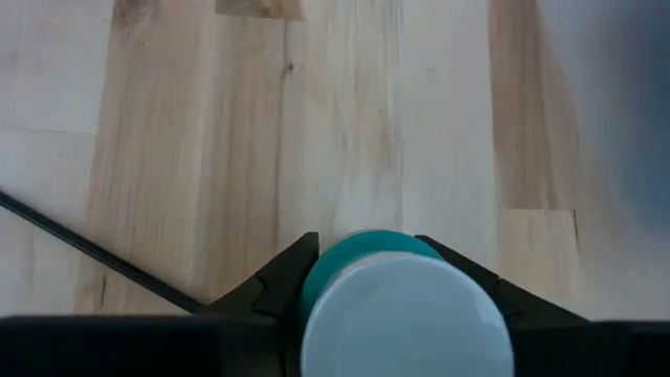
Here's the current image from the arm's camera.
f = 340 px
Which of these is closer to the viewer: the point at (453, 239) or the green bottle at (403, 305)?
The green bottle at (403, 305) is closer.

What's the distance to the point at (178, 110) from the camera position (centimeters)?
Depth: 14.6 centimeters.

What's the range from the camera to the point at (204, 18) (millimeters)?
It's 152 millimeters away.

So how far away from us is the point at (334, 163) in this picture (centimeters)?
Roughly 14.8 centimeters.

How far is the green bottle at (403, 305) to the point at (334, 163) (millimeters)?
Best guess: 99 millimeters.

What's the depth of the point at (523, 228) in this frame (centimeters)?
Depth: 15.2 centimeters.

